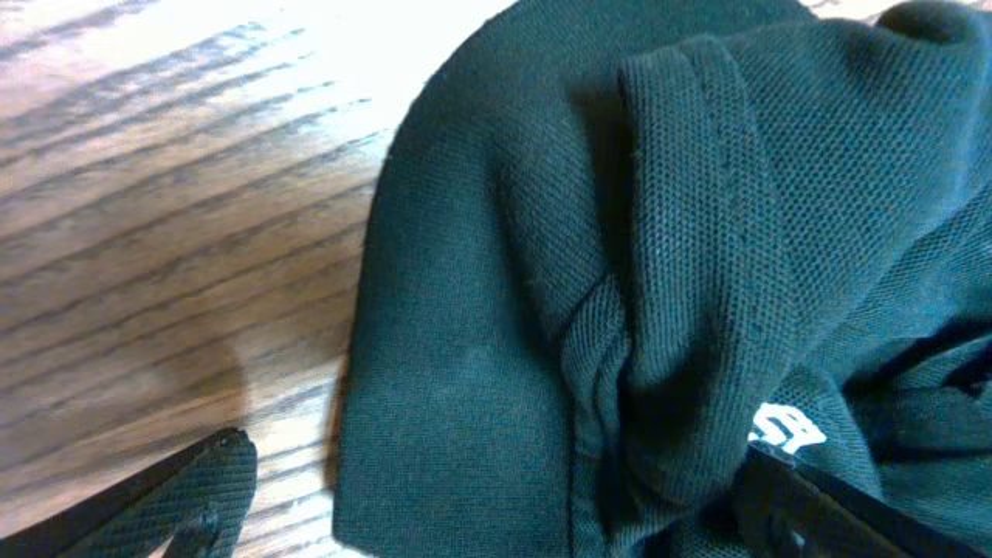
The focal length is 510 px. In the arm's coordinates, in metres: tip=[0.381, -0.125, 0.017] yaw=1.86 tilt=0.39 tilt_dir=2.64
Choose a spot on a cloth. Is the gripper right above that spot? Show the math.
Cloth: at (679, 241)
Spot straight below the gripper: (477, 430)
Offset right in the image ≈ 0.021 m
Offset up in the image ≈ 0.043 m
Image right, in the arm's axes = (cos(yaw), sin(yaw)) = (cos(1.86), sin(1.86)) = (-0.285, 0.958)
Image up, in the arm's axes = (-sin(yaw), cos(yaw)) = (-0.958, -0.285)
Move = offset right * image right + offset up * image up = 0.021 * (-0.285, 0.958) + 0.043 * (-0.958, -0.285) = (-0.047, 0.008) m
Target = tip + move = (0.381, -0.125) + (-0.047, 0.008) = (0.334, -0.117) m
Length of the move = sqrt((-0.047)^2 + 0.008^2) = 0.048 m
Lined up (within 0.02 m)? 0.048 >= 0.02, so no
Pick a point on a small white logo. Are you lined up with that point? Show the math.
Small white logo: at (783, 428)
Spot straight below the gripper: (477, 430)
Offset right in the image ≈ 0.051 m
Offset up in the image ≈ 0.007 m
Image right, in the arm's axes = (cos(yaw), sin(yaw)) = (cos(1.86), sin(1.86)) = (-0.285, 0.958)
Image up, in the arm's axes = (-sin(yaw), cos(yaw)) = (-0.958, -0.285)
Move = offset right * image right + offset up * image up = 0.051 * (-0.285, 0.958) + 0.007 * (-0.958, -0.285) = (-0.021, 0.047) m
Target = tip + move = (0.381, -0.125) + (-0.021, 0.047) = (0.360, -0.078) m
Length of the move = sqrt((-0.021)^2 + 0.047^2) = 0.051 m
Lined up (within 0.02 m)? 0.051 >= 0.02, so no
